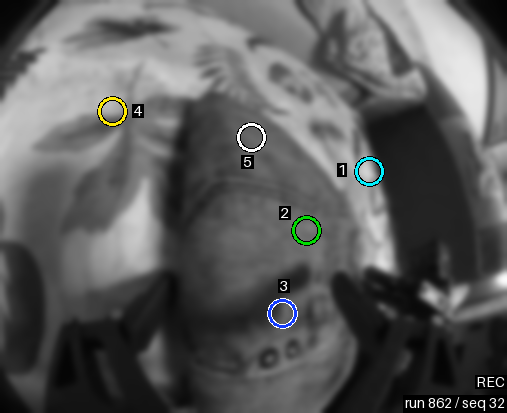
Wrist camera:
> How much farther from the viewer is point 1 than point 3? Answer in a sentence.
The front-to-back separation from point 3 back to point 1 is 38.0 cm.
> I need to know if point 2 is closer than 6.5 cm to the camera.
no
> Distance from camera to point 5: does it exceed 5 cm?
yes
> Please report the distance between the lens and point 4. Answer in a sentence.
Measured from the camera, point 4 is 10.2 cm away.
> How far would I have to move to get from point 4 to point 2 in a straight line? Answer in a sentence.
Going straight from point 4 to point 2 covers 17.1 cm.
